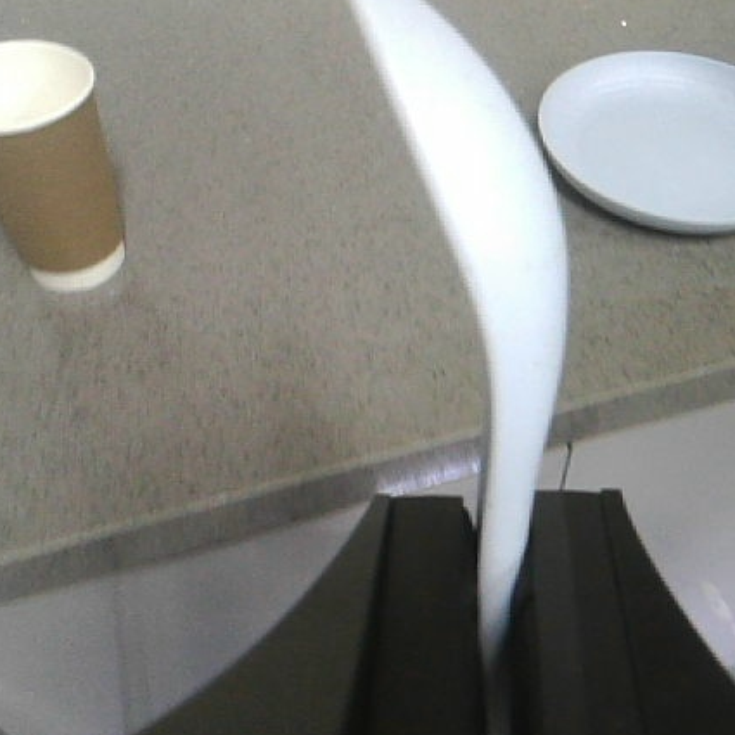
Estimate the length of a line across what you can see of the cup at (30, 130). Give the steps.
Actual span ≈ 15.0 cm
Edge pixels: (13, 41), (61, 290)
Span in the image = √((61 − 13)² + (290 − 41)²) = 254 px
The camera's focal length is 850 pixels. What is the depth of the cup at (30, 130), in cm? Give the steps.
Distance = focal length × actual span ÷ span in the image = 850 × 15.0 ÷ 254 = 50.2 cm
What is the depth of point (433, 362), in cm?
52.9
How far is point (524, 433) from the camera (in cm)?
9.7
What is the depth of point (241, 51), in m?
0.759
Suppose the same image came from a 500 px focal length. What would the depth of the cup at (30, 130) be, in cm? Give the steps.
Distance = focal length × actual span ÷ span in the image = 500 × 15.0 ÷ 254 = 29.5 cm
